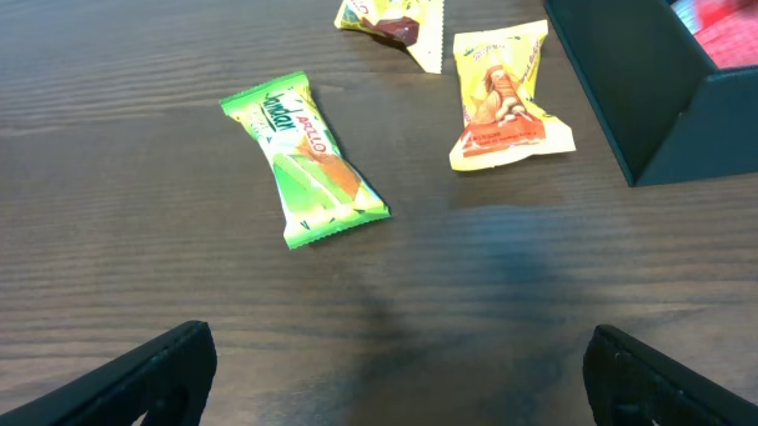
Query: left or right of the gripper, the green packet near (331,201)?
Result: left
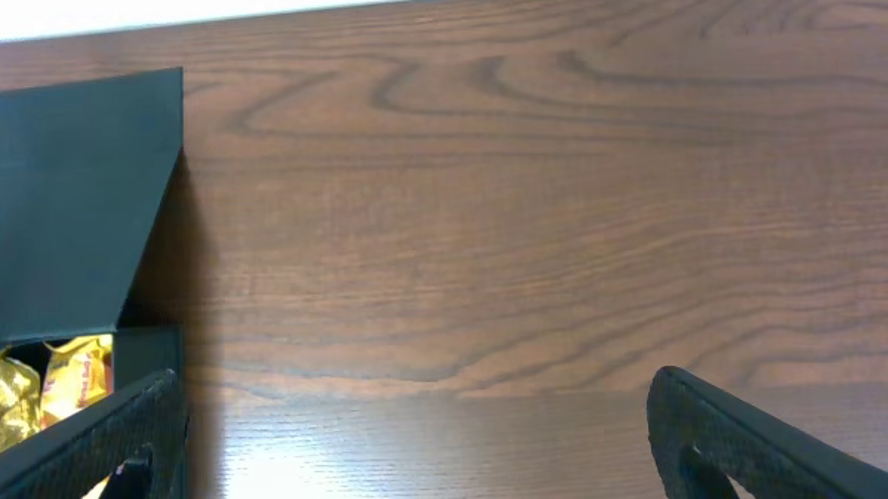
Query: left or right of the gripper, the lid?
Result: left
